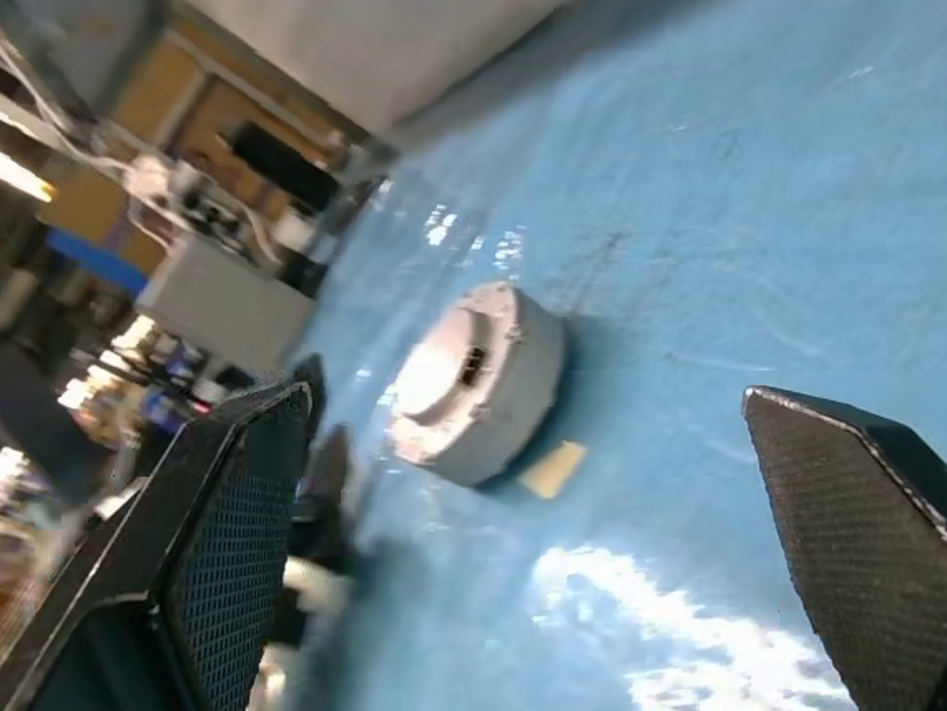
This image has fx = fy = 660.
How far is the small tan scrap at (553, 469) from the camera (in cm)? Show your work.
Actual span ≈ 2.8 cm
Endpoints: (532, 491), (579, 444)
Span in the image = √((579 − 532)² + (491 − 444)²) = 66 px
Depth = focal length × actual span ÷ span in the image = 660 × 2.8 ÷ 66 = 28.0 cm
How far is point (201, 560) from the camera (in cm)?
6.6
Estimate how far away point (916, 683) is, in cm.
6.5
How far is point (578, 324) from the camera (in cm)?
30.1
